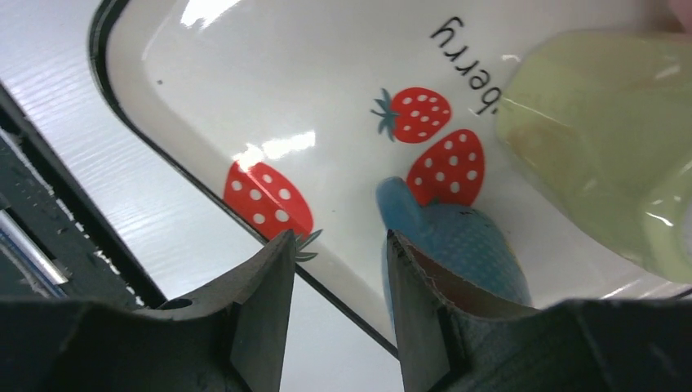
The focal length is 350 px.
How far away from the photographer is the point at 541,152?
149 millimetres

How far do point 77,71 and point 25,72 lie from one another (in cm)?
3.3

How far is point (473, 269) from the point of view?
172mm

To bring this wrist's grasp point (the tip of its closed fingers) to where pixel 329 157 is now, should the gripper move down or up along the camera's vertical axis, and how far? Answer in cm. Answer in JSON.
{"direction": "up", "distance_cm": 4.1}

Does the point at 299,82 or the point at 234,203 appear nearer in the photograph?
the point at 299,82

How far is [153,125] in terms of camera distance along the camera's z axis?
208mm

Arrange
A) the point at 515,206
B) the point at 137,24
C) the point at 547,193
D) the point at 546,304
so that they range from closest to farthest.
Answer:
the point at 547,193
the point at 137,24
the point at 515,206
the point at 546,304

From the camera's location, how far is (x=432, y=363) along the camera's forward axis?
69mm

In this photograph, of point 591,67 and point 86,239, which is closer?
point 591,67

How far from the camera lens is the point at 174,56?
0.20m

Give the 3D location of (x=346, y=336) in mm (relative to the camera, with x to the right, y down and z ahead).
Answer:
(2, 111, 281)

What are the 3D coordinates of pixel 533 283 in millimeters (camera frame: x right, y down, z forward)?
(131, 60, 244)

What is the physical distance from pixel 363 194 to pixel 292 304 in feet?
0.36

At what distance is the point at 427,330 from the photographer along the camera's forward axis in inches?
2.89

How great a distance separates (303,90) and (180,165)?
0.09m

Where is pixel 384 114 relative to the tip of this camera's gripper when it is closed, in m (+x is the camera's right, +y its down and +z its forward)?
(0.025, -0.064, 0.052)

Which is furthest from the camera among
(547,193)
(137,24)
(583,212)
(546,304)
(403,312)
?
(546,304)

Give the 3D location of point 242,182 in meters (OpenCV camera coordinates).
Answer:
(-0.065, -0.009, 0.224)

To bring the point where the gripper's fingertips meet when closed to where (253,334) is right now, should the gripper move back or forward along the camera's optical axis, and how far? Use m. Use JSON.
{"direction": "back", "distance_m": 0.074}

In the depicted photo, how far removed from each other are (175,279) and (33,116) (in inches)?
5.55

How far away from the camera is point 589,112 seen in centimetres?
12.2

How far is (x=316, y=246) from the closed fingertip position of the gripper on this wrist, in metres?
0.10

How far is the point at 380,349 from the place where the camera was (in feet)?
0.93

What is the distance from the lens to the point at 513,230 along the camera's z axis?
22.7 cm

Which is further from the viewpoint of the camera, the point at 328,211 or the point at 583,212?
the point at 328,211

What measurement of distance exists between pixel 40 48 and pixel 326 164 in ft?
0.58

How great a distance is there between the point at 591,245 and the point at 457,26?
163mm
